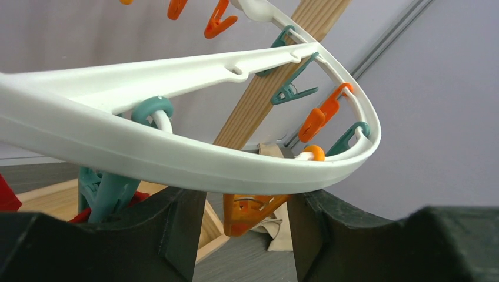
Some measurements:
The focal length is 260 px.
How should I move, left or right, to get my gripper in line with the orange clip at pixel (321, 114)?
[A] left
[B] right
[B] right
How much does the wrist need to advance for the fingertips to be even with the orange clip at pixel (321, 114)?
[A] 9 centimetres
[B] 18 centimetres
[A] 9 centimetres
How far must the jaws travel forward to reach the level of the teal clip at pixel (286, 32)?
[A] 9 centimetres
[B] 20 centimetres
[B] 20 centimetres
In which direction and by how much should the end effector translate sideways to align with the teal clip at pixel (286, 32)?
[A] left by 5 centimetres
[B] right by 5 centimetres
[B] right by 5 centimetres
